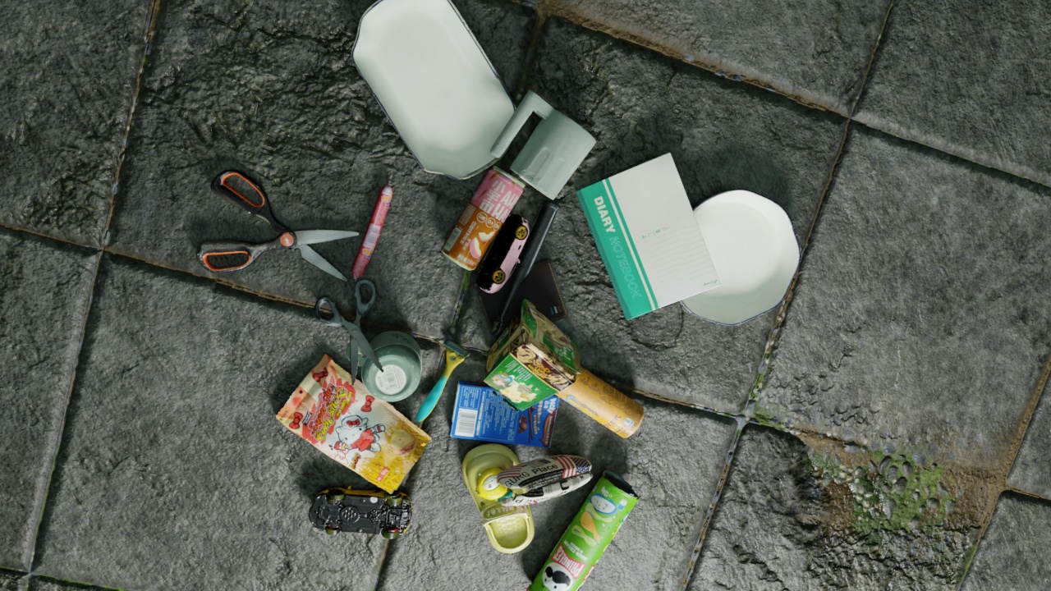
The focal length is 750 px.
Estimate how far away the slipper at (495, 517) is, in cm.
115.6
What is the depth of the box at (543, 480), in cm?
113.3
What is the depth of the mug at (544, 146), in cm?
105.9
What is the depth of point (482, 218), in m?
1.054
